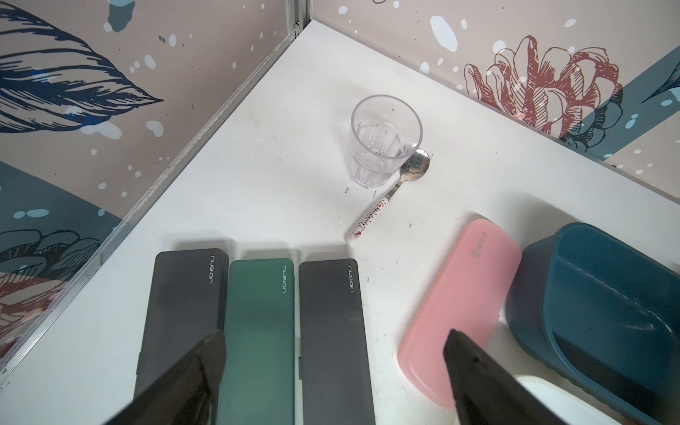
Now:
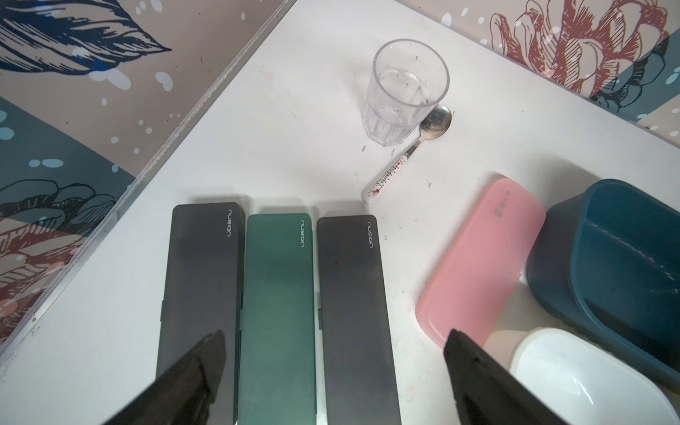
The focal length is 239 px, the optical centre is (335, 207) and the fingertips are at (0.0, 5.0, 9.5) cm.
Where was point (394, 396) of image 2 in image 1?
out of view
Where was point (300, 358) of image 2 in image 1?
[279, 411]
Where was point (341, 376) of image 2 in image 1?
[321, 422]
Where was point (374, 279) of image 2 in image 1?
[355, 325]
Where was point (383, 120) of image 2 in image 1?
[363, 167]
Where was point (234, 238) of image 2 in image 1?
[216, 285]
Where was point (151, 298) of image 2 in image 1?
[128, 350]
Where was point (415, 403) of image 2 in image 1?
out of view
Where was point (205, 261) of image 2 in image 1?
[186, 310]
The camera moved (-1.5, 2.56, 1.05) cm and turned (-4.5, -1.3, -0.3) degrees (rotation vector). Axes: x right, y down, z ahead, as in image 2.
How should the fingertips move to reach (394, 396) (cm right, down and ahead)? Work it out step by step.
Match in image 1: out of view, so can't triangulate
Depth ≈ 22.4 cm
Right of the camera ≈ 5.5 cm
Down from the camera ≈ 16.6 cm
From the fingertips = (right, down, depth) - fingertips = (5.5, 16.6, 22.4) - (0.0, 5.0, 9.5) = (5.5, 11.6, 12.9) cm
Between the fingers? no
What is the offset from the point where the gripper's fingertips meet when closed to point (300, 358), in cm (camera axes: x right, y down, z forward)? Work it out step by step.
Match in image 1: (279, 411)
Lens distortion: small, but non-square pixels can throw off triangulation
Depth ≈ 22.5 cm
Right of the camera ≈ -3.3 cm
Down from the camera ≈ 13.4 cm
From the fingertips = (right, down, depth) - fingertips = (-3.3, 13.4, 22.5) - (0.0, 5.0, 9.5) = (-3.3, 8.4, 13.0) cm
Between the fingers? no
